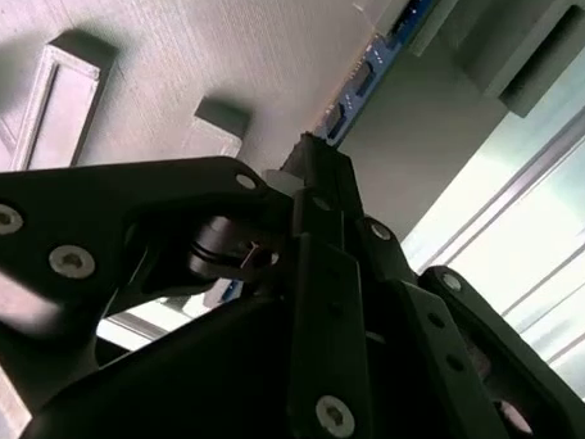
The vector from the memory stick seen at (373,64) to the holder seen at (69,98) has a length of 94 millimeters.
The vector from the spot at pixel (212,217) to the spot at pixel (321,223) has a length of 24 millimeters.
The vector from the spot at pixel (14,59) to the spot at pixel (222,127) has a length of 71 millimeters.
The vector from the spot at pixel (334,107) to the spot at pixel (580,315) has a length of 149 millimeters.
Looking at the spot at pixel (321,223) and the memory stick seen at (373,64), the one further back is the memory stick seen at (373,64).
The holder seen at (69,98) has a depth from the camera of 155 millimeters.
